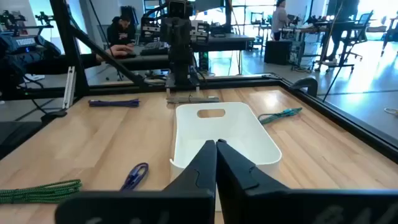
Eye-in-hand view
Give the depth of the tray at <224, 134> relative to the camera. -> The tray at <224, 134> sits about 0.433 m away.
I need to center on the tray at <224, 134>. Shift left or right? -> For the tray at <224, 134>, it's right.
